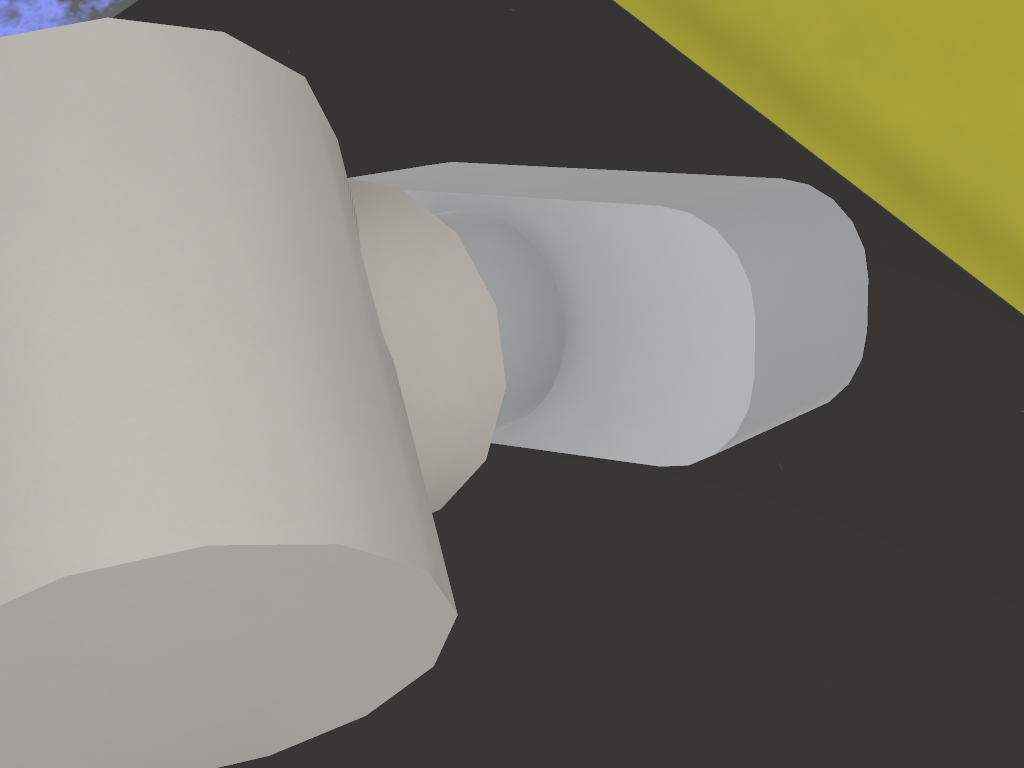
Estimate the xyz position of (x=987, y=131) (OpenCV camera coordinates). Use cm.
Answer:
(24.3, -12.9, 101.9)

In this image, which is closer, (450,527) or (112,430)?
(112,430)

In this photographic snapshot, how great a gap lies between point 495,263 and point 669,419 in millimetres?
53

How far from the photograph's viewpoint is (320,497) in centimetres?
32.3

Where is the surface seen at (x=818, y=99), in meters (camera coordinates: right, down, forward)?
(0.171, -0.159, 1.111)

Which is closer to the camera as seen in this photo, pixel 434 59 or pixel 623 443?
pixel 623 443

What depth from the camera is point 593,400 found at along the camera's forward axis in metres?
0.458

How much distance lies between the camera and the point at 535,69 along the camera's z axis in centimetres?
111.4

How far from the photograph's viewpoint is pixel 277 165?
363 millimetres

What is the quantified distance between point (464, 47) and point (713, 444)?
71.1 centimetres

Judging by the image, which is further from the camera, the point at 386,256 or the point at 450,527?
the point at 450,527

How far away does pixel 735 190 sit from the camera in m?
0.468

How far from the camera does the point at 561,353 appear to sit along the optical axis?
456 millimetres

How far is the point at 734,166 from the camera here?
1.084 meters

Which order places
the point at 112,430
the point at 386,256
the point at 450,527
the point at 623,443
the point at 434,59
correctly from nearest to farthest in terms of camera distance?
1. the point at 112,430
2. the point at 386,256
3. the point at 623,443
4. the point at 450,527
5. the point at 434,59

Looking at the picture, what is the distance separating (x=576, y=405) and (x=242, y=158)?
130 millimetres

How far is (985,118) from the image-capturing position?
1.014m

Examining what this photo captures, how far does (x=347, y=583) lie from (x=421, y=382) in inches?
2.59

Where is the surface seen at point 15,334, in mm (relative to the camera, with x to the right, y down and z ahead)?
(-82, -8, 328)

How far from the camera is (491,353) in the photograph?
0.409m

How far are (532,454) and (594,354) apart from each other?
53.9cm

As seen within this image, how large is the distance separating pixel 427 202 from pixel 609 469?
20.80 inches

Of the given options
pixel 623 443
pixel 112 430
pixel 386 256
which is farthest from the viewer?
pixel 623 443
